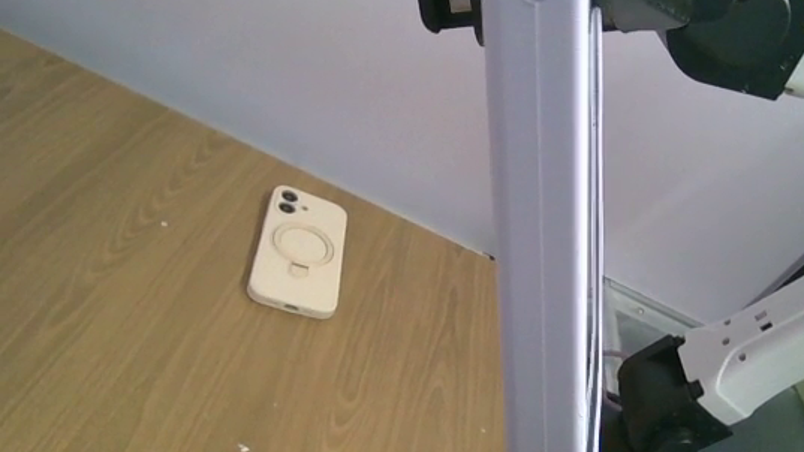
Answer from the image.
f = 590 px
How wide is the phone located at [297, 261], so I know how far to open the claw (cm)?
7.5cm

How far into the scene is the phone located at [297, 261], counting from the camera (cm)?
52.4cm

